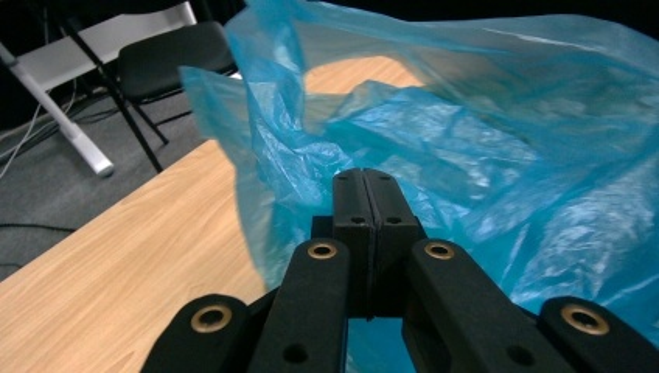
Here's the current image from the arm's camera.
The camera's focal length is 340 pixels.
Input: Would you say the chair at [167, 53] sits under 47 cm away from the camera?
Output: No.
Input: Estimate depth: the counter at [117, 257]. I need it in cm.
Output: 38.8 cm.
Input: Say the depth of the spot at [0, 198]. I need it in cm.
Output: 139.0 cm.
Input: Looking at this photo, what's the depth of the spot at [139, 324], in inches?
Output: 13.1 in.
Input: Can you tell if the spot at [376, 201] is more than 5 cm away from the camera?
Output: Yes.
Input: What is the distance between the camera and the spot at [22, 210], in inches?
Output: 52.2 in.
